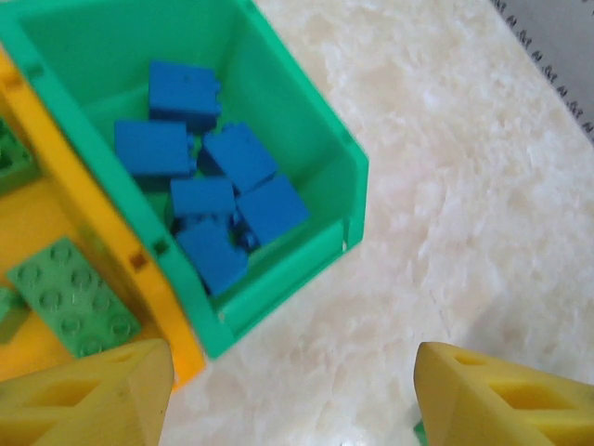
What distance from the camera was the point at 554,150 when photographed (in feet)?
1.295

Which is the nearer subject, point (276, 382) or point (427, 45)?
point (276, 382)

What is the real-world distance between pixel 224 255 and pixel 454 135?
0.903ft

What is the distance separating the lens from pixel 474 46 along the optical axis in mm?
393

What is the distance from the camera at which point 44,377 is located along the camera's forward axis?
0.070 meters

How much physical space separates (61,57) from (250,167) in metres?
0.110

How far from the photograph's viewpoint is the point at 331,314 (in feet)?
0.825

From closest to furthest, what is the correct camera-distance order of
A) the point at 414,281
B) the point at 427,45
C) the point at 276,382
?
the point at 276,382
the point at 414,281
the point at 427,45

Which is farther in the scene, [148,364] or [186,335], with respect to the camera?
[186,335]

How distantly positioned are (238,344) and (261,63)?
0.547ft

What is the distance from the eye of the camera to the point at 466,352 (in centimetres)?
8.3

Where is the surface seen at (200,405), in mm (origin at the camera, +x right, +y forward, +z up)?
(-52, 208, -103)

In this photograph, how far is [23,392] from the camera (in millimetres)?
65

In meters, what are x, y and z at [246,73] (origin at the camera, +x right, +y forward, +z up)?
(-0.027, 0.223, 0.093)

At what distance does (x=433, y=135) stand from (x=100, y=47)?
27.3 centimetres

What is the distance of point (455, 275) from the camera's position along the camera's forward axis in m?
0.299

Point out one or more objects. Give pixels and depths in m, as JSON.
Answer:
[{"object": "green bin", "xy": [306, 111], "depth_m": 0.201}, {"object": "orange bin", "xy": [93, 223], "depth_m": 0.141}]

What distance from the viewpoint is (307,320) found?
0.244m
